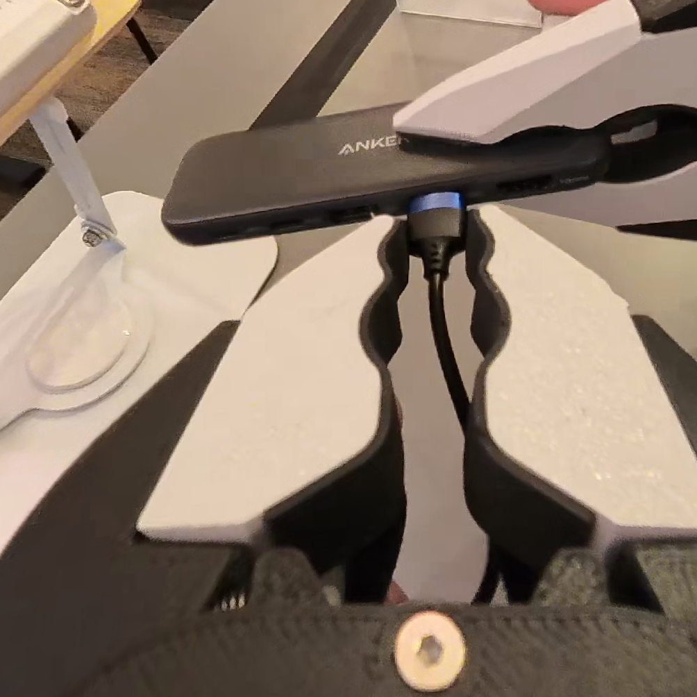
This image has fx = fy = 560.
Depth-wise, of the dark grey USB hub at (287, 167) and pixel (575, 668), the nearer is pixel (575, 668).
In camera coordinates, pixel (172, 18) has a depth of 202.8 cm.
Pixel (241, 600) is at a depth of 7.0 cm.
